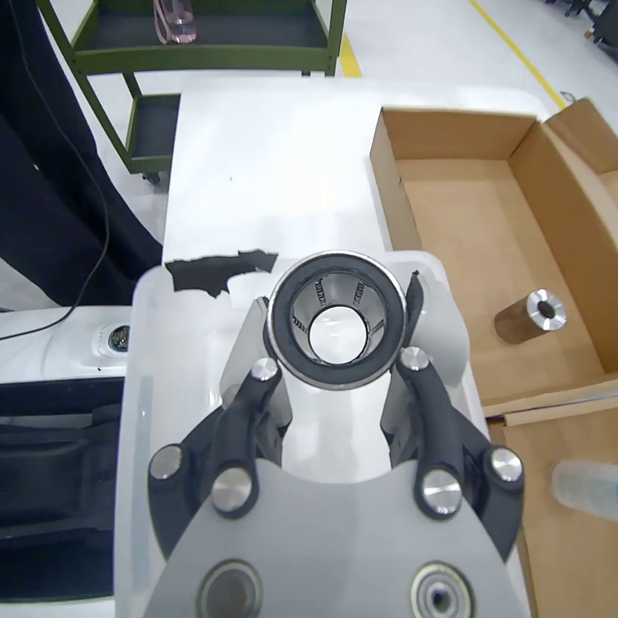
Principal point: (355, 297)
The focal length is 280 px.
**Question:** Please state where the metal cylinder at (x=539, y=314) is relative to the camera as three numbers (x, y, z) in inches, using axes x right, y up, z backward.
**Answer:** (6.7, -0.5, -9.2)

